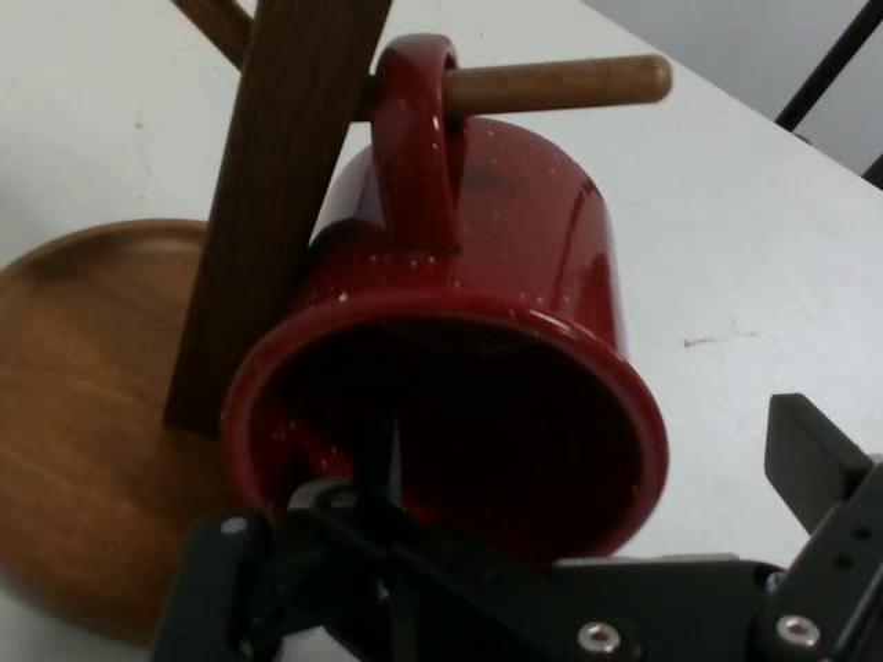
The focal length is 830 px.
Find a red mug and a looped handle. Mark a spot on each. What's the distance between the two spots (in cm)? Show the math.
Red mug: at (455, 306), depth ≈ 15.6 cm
Looped handle: at (409, 141), depth ≈ 15.8 cm
Difference in the image plane ≈ 3.3 cm
Depth difference = 15.8 - 15.6 = 0.2 cm
Straight-line distance = √(difference in the image plane² + depth difference²) = √(3.3² + 0.2²) = 3.3 cm
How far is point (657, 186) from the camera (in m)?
0.481
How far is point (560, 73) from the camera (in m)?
0.159
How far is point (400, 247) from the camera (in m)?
0.167
